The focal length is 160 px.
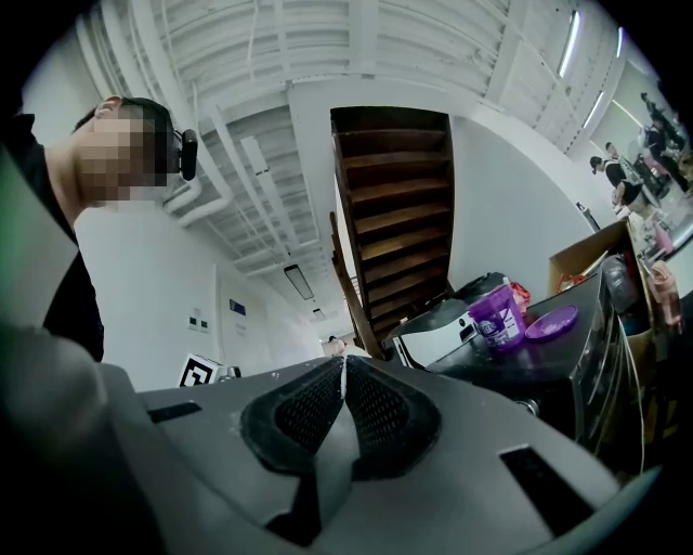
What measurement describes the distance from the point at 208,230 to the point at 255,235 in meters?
0.511

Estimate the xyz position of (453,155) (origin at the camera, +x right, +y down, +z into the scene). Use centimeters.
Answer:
(113.5, -126.5, 128.5)

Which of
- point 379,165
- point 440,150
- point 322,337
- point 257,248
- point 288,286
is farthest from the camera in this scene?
point 322,337

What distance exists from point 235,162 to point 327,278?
2.776 m

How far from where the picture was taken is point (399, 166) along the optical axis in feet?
4.184

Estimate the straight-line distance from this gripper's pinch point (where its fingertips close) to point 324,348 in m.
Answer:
5.052

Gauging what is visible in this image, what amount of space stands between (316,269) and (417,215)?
202.0cm

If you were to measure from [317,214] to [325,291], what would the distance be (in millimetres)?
2595

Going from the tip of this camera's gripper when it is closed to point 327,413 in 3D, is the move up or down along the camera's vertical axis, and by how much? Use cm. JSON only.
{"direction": "down", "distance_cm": 3.3}

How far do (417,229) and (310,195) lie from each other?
3.960 ft

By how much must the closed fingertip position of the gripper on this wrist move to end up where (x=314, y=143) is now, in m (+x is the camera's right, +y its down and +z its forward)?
(-0.211, -1.023, 0.882)

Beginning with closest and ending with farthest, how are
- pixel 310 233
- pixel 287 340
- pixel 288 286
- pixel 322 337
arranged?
1. pixel 310 233
2. pixel 287 340
3. pixel 288 286
4. pixel 322 337

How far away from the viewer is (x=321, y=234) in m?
1.925

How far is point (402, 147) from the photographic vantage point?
1.254 meters

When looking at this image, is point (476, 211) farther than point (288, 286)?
No

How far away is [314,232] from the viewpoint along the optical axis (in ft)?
7.071

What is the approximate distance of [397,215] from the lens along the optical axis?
1.530 metres

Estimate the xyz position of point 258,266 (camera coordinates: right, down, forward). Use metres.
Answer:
(-1.143, -0.140, 2.019)

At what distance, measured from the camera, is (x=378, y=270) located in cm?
178.4

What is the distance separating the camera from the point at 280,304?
3.128 m

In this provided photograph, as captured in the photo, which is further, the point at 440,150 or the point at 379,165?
the point at 440,150

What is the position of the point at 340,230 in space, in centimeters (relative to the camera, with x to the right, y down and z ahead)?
(-4.6, -55.0, 189.6)

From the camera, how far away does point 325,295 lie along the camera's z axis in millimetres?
4233

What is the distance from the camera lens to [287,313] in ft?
10.874

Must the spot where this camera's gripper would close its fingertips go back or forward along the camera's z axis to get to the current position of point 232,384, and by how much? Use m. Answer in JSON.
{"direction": "back", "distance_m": 0.050}

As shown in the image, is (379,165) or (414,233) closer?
(379,165)

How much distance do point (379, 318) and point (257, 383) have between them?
7.268ft
